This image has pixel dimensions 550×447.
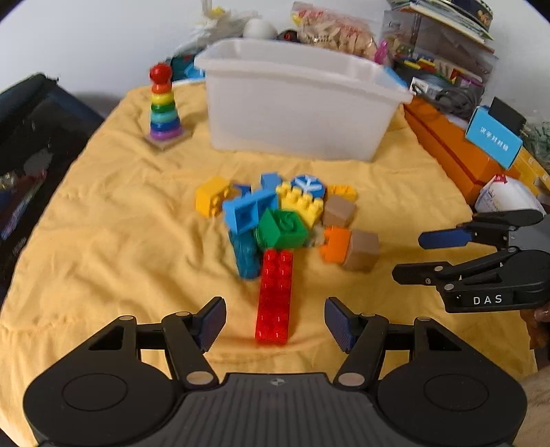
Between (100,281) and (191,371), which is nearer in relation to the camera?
(191,371)

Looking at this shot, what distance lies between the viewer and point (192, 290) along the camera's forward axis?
0.662ft

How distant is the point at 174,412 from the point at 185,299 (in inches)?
6.07

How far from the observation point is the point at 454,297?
5.25 inches

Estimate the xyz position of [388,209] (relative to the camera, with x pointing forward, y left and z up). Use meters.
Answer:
(0.293, -0.140, 0.044)

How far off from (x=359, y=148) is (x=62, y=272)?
384 mm

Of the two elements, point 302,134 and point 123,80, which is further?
point 123,80

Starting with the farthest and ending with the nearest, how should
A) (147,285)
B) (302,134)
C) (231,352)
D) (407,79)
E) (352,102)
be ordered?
(407,79) > (302,134) > (352,102) > (147,285) > (231,352)

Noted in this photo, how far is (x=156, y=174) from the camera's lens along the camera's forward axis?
0.900 ft

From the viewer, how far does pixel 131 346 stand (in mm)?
69

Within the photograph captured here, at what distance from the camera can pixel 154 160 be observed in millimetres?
299

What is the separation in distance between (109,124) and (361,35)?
61.1cm

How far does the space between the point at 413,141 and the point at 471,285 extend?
39.8 cm

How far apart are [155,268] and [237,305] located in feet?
0.259

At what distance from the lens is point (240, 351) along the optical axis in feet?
0.560

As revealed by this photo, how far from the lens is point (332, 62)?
338mm

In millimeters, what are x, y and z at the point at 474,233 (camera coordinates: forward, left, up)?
(179, -179, 10)

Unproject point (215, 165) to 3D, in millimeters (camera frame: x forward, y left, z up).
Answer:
(311, 77, 101)

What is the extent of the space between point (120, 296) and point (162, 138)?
9.79 inches

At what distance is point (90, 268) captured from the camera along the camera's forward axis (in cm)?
19.5

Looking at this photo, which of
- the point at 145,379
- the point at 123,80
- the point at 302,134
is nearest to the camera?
the point at 145,379

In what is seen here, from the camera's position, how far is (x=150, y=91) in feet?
1.349

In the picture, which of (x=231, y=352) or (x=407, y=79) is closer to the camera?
(x=231, y=352)
